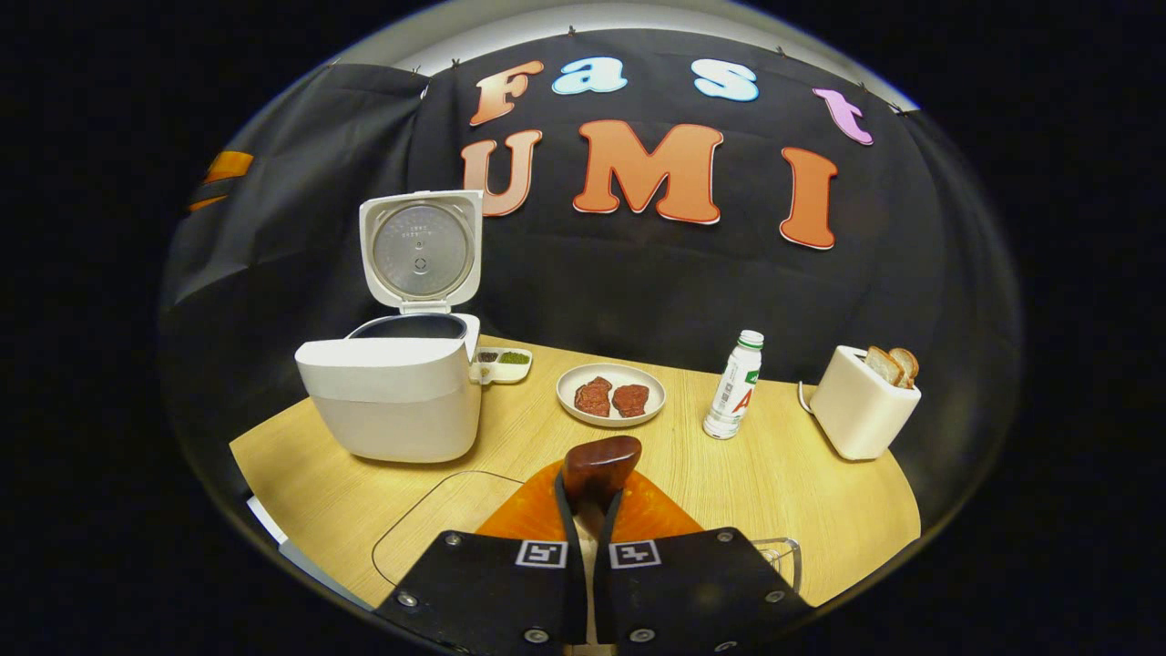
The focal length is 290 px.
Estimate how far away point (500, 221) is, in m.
0.78
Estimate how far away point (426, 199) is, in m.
0.39
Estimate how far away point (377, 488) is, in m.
0.26
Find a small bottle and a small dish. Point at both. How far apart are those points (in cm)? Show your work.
Small bottle: at (739, 379), depth ≈ 38.9 cm
Small dish: at (621, 374), depth ≈ 62.3 cm
Offset in the image plane ≈ 15.2 cm
Depth offset = 62.3 - 38.9 = 23.4 cm
Distance = √(offset in the image plane² + depth offset²) = √(15.2² + 23.4²) = 27.9 cm
